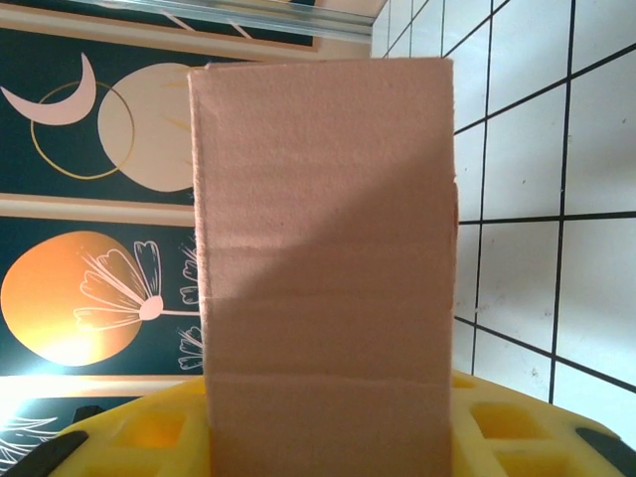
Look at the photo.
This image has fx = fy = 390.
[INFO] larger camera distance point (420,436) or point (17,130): point (17,130)
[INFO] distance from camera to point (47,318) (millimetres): 759
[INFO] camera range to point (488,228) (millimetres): 366
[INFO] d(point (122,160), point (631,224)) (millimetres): 805
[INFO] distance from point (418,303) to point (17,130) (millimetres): 930
